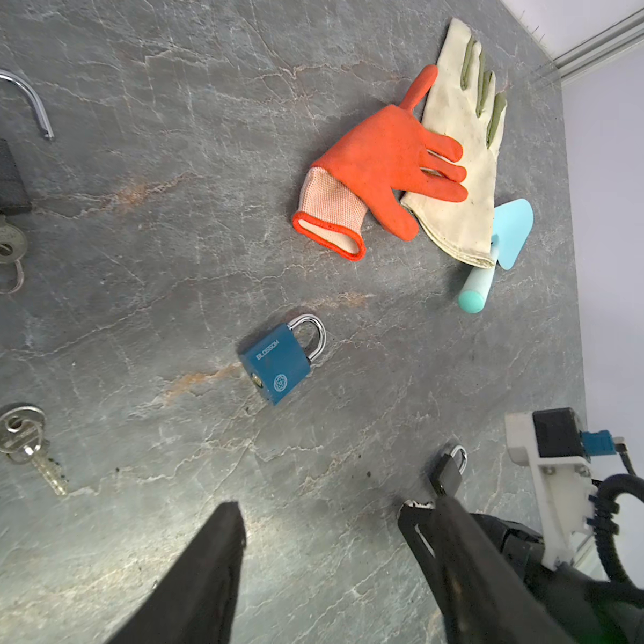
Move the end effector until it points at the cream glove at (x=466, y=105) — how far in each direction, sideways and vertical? Right by 15.4 cm; up by 10.4 cm.
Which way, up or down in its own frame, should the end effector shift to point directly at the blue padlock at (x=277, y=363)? Down.
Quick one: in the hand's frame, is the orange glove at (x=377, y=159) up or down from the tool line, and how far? Up by 6.4 cm.
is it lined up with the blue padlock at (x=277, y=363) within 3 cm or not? No.
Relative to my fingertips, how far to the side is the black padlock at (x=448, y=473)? Right by 11.2 cm.
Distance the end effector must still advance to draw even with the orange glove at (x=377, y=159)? 23.7 cm.
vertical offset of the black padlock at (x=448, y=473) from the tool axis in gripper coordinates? Down by 18.4 cm.
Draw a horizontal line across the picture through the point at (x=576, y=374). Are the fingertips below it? Yes.
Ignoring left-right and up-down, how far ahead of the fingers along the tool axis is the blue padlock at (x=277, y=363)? 13.0 cm.
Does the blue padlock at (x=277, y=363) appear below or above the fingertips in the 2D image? Above.
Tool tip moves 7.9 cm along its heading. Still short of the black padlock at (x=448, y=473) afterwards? Yes.
